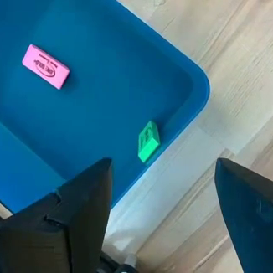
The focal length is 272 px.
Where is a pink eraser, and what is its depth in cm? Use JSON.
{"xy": [46, 66], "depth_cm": 25.6}
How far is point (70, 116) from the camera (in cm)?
27.2
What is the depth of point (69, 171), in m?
0.285
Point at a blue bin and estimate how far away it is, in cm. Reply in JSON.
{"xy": [83, 80], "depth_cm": 26.1}
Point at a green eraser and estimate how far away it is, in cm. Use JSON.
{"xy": [148, 142], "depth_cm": 21.4}
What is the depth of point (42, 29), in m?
0.260
